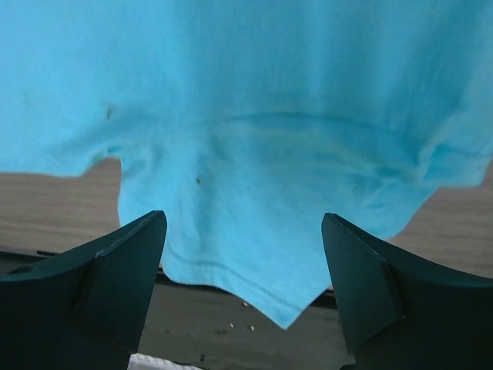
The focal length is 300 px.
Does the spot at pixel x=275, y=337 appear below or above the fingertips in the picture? Below.
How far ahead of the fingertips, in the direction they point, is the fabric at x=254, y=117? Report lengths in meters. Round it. 0.05 m.
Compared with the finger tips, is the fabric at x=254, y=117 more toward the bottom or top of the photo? Top.
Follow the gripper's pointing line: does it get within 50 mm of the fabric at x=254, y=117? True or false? True.
